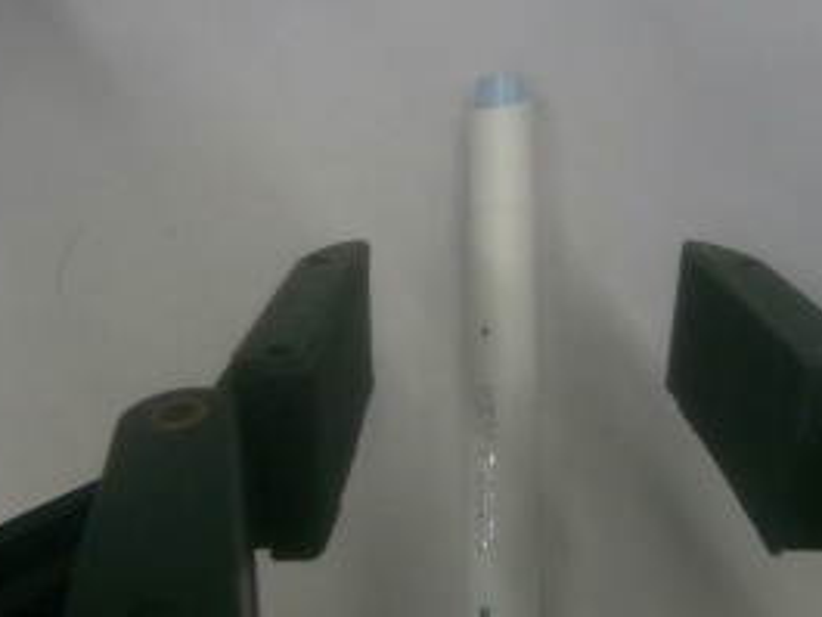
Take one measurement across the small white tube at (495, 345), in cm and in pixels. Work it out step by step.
Real span ≈ 1.2 cm
Edge pixels: (470, 346), (535, 345)
Span in the image = √((535 − 470)² + (346 − 345)²) = 65 px
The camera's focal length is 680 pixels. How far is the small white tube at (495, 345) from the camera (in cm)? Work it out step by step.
Depth = focal length × real span / span in the image = 680 × 1.2 / 65 = 12.6 cm
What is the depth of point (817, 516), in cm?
7.1
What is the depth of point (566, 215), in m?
0.14
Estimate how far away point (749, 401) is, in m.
0.08
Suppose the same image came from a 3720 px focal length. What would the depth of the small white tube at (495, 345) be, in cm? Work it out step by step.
Depth = focal length × real span / span in the image = 3720 × 1.2 / 65 = 68.7 cm
